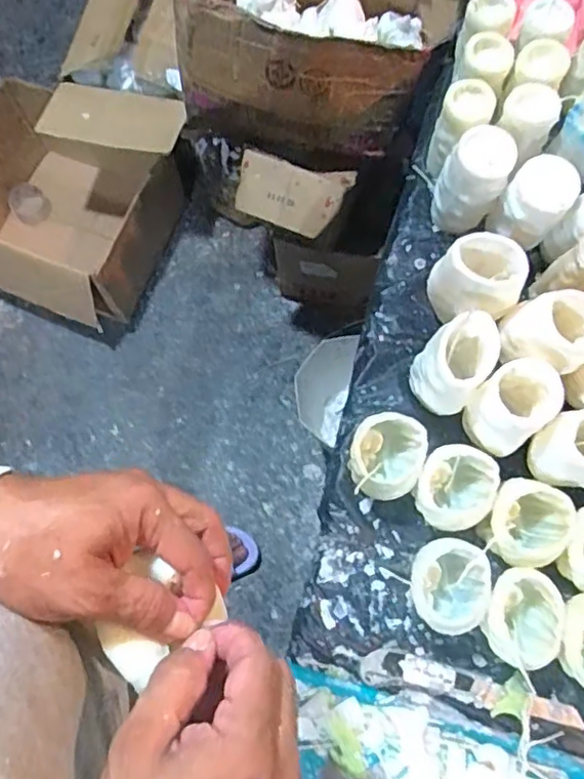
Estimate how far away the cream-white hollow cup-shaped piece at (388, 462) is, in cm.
59.1
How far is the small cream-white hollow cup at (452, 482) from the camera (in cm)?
58.8
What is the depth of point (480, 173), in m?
0.619
